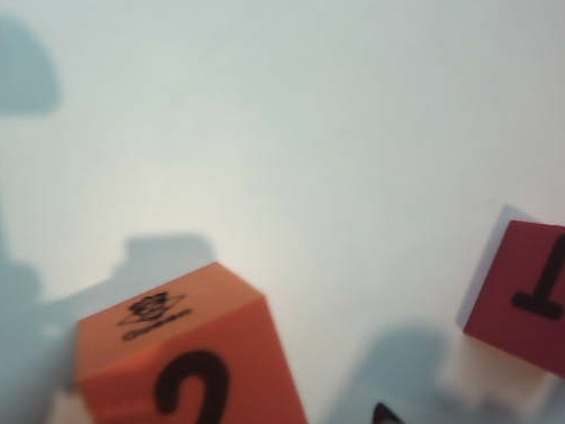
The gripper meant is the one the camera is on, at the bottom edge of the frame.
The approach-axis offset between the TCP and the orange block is 29 millimeters.
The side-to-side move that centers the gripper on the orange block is 1 millimeter to the right.
